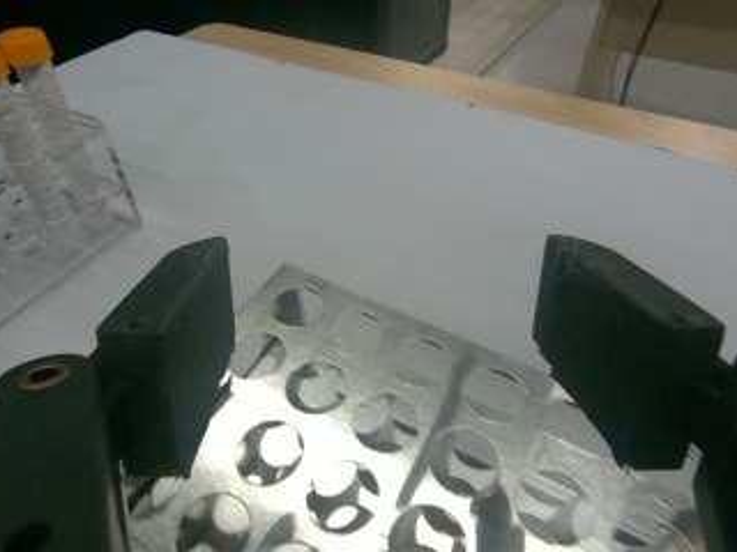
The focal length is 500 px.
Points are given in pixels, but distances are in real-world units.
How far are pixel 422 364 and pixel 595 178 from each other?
26.1cm

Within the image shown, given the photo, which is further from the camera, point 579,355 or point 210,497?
point 210,497

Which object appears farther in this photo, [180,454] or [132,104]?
[132,104]

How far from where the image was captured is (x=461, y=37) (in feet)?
7.820

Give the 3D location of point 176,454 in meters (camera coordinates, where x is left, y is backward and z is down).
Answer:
(0.029, -0.074, 0.027)

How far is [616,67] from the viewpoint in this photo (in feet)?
4.626

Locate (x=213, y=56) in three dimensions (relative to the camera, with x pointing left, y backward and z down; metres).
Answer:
(0.159, -0.504, -0.225)

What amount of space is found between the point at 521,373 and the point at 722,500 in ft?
0.276

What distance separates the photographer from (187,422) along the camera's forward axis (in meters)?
0.077

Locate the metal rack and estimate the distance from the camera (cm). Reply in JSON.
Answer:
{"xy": [358, 399], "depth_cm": 14.5}

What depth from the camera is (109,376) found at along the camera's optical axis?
70 mm

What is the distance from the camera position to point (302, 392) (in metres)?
0.147

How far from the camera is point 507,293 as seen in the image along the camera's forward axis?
10.88 inches

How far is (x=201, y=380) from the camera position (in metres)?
0.082

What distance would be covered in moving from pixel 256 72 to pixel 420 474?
0.444 m

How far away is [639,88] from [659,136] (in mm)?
1668

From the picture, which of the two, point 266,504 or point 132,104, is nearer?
point 266,504

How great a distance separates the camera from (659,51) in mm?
1321
